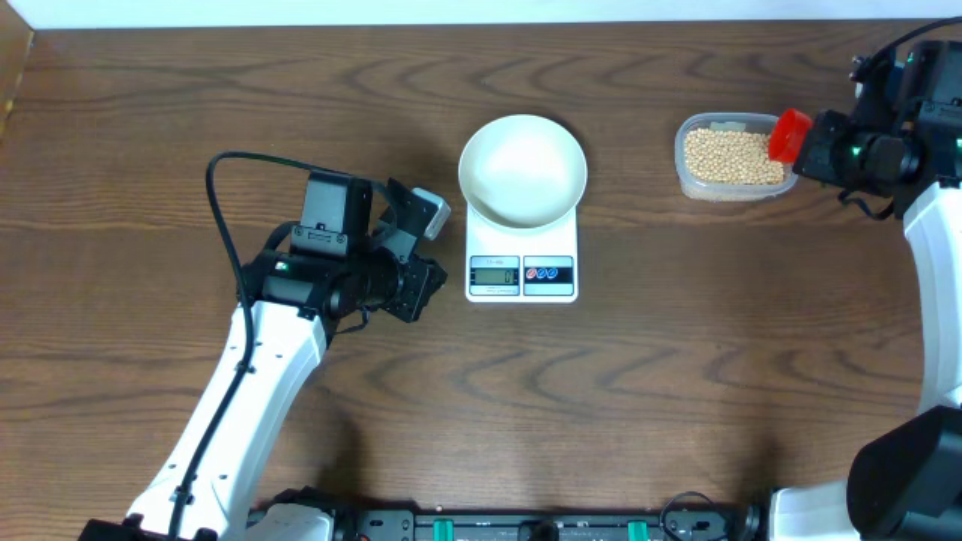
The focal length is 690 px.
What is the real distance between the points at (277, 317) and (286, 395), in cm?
5.8
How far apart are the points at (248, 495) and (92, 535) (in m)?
0.094
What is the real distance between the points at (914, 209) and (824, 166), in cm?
17.7
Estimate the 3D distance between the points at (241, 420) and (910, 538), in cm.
44.7
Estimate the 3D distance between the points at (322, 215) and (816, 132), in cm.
48.0
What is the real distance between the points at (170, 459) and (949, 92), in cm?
63.9
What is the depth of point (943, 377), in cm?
44.1
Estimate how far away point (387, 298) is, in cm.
68.3
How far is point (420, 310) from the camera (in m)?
0.696
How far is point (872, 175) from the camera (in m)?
0.616
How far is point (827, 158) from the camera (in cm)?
67.8
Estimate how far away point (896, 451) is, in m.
0.443
